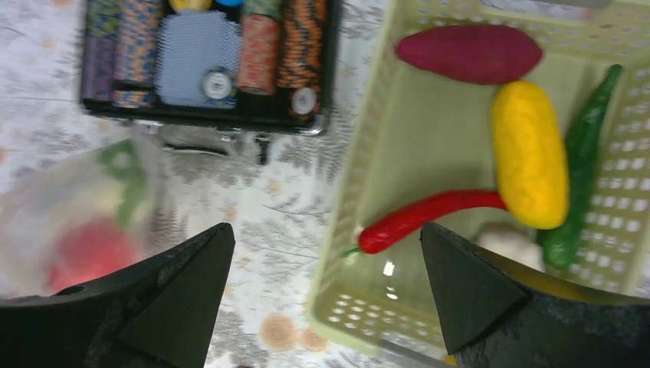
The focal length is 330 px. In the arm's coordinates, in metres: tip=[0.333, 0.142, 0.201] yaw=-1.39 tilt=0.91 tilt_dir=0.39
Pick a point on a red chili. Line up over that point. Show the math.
Red chili: pixel (405, 220)
Where the gripper would land: (377, 206)
Offset right in the picture ~ 0.027 m
Offset up in the picture ~ -0.011 m
Picture right, in the arm's axes = (cos(yaw), sin(yaw)) = (cos(-1.39), sin(-1.39)) = (0.180, -0.984)
Picture up, in the arm's axes = (-sin(yaw), cos(yaw)) = (0.984, 0.180)
Move = offset right * picture right + offset up * picture up = 0.027 * (0.180, -0.984) + (-0.011) * (0.984, 0.180) = (-0.006, -0.029) m
New position = tip + move = (0.333, 0.142) + (-0.006, -0.029) = (0.327, 0.113) m
Length of the move = sqrt((-0.006)**2 + (-0.029)**2) = 0.030 m
Lined up before the move (within 0.02 m)? 0.030 >= 0.02, so no
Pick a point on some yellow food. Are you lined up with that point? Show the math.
Yellow food: pixel (526, 136)
Where the gripper would land: (377, 206)
Offset right in the picture ~ 0.121 m
Offset up in the picture ~ 0.058 m
Picture right, in the arm's axes = (cos(yaw), sin(yaw)) = (cos(-1.39), sin(-1.39)) = (0.180, -0.984)
Picture up, in the arm's axes = (-sin(yaw), cos(yaw)) = (0.984, 0.180)
Move = offset right * picture right + offset up * picture up = 0.121 * (0.180, -0.984) + 0.058 * (0.984, 0.180) = (0.079, -0.109) m
New position = tip + move = (0.333, 0.142) + (0.079, -0.109) = (0.412, 0.033) m
Length of the move = sqrt(0.079**2 + (-0.109)**2) = 0.135 m
Lined up (within 0.02 m)? 0.135 >= 0.02, so no
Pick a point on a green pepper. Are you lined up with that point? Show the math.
Green pepper: pixel (560, 241)
Where the gripper would land: (377, 206)
Offset right in the picture ~ 0.152 m
Offset up in the picture ~ -0.026 m
Picture right, in the arm's axes = (cos(yaw), sin(yaw)) = (cos(-1.39), sin(-1.39)) = (0.180, -0.984)
Picture up, in the arm's axes = (-sin(yaw), cos(yaw)) = (0.984, 0.180)
Move = offset right * picture right + offset up * picture up = 0.152 * (0.180, -0.984) + (-0.026) * (0.984, 0.180) = (0.002, -0.154) m
New position = tip + move = (0.333, 0.142) + (0.002, -0.154) = (0.335, -0.012) m
Length of the move = sqrt(0.002**2 + (-0.154)**2) = 0.154 m
Lined up (within 0.02 m)? 0.154 >= 0.02, so no
